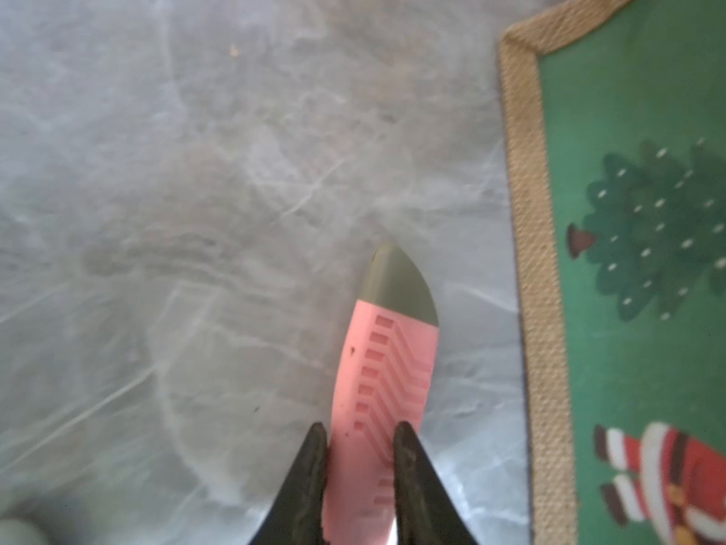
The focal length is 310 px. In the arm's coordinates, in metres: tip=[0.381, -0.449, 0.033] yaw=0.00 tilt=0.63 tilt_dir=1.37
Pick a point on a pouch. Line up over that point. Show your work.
Pouch: at (681, 329)
Going straight down, the gripper lands at: (358, 441)
Offset right in the picture ~ 0.099 m
Offset up in the picture ~ 0.032 m
Picture right, in the arm's axes = (cos(yaw), sin(yaw)) = (cos(0.00), sin(0.00)) = (1.000, 0.000)
Picture up, in the arm's axes = (-sin(yaw), cos(yaw)) = (0.000, 1.000)
Move = offset right * picture right + offset up * picture up = 0.099 * (1.000, 0.000) + 0.032 * (0.000, 1.000) = (0.099, 0.032) m
Target = tip + move = (0.381, -0.449) + (0.099, 0.032) = (0.480, -0.417) m
Length of the move = sqrt(0.099**2 + 0.032**2) = 0.104 m
Already lined up (within 0.02 m)? 0.104 >= 0.02, so no
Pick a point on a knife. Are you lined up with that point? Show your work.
Knife: at (389, 358)
Going straight down, the gripper lands at: (358, 441)
Offset right in the picture ~ 0.009 m
Offset up in the picture ~ 0.024 m
Picture right, in the arm's axes = (cos(yaw), sin(yaw)) = (cos(0.00), sin(0.00)) = (1.000, 0.000)
Picture up, in the arm's axes = (-sin(yaw), cos(yaw)) = (0.000, 1.000)
Move = offset right * picture right + offset up * picture up = 0.009 * (1.000, 0.000) + 0.024 * (0.000, 1.000) = (0.009, 0.024) m
Target = tip + move = (0.381, -0.449) + (0.009, 0.024) = (0.390, -0.425) m
Length of the move = sqrt(0.009**2 + 0.024**2) = 0.026 m
Lined up (within 0.02 m)? 0.026 >= 0.02, so no
